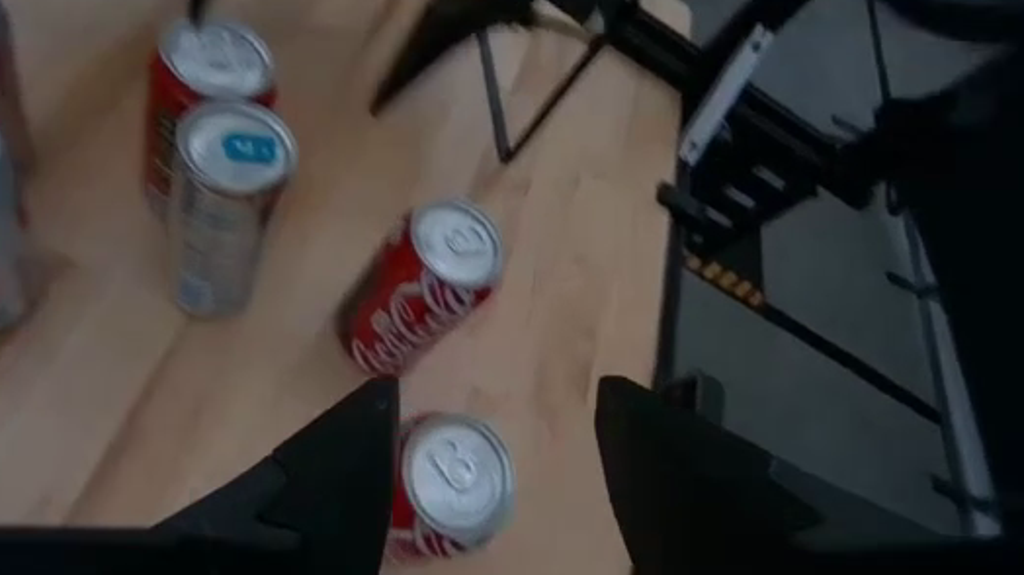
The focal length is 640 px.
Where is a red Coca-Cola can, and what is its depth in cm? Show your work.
Pixel: (454, 468)
Opposite edges: (446, 556), (461, 418)
Apparent size = √((461 - 446)² + (556 - 418)²) = 139 px
Actual size ≈ 5.9 cm
Depth = focal length · actual size / apparent size = 640 · 5.9 / 139 = 27.2 cm
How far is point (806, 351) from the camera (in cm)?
204.9
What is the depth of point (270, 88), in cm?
32.9
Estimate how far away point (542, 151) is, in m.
0.583
